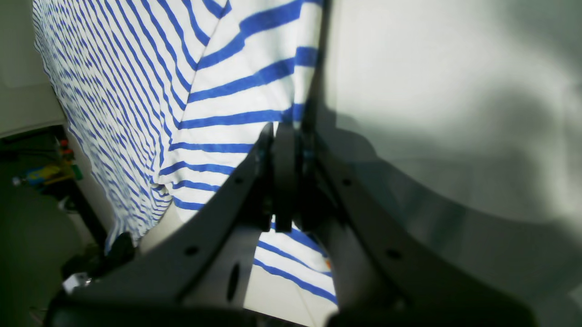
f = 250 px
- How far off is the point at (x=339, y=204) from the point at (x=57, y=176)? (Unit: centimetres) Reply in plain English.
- Roughly 119.0 centimeters in a straight line.
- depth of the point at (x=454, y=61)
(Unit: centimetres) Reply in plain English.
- 7.0 centimeters.
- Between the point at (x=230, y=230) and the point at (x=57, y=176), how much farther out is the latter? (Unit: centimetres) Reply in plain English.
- Around 82.7 centimeters, I think.
